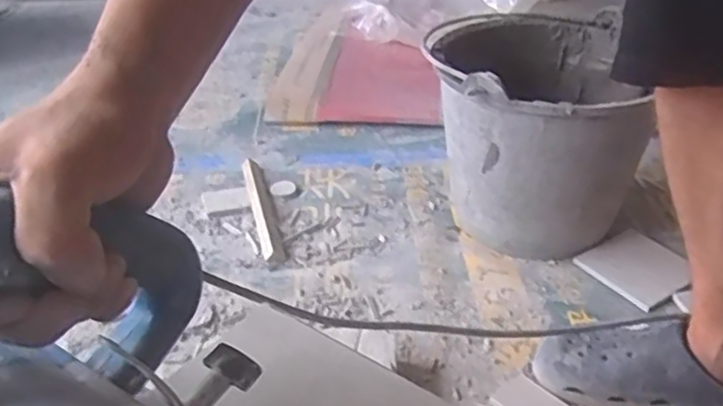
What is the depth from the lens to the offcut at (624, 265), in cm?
86.2
